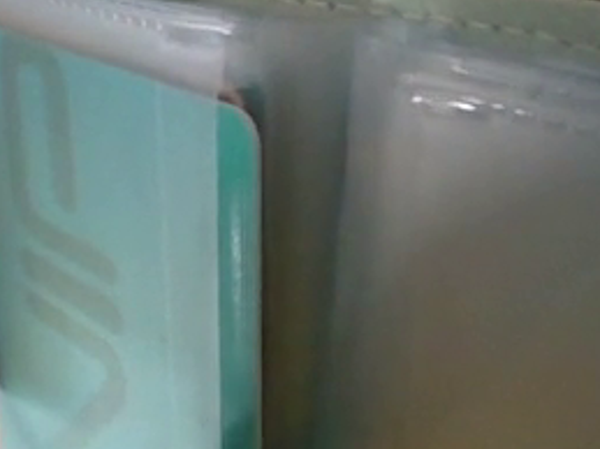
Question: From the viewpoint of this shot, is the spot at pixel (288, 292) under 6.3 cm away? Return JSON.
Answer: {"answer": false}

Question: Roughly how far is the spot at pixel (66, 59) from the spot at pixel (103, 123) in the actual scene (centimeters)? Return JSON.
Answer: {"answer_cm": 0.9}

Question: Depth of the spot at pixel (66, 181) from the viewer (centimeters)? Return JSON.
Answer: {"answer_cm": 10.3}

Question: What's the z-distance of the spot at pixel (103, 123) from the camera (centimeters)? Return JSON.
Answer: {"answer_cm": 9.5}

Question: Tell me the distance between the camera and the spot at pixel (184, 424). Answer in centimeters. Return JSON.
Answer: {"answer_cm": 10.1}

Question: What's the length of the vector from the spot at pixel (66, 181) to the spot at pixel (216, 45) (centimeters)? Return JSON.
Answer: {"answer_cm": 3.1}

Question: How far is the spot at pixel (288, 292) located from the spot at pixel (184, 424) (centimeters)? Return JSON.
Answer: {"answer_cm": 2.4}

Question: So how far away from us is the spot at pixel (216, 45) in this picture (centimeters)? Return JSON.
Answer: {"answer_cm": 8.2}

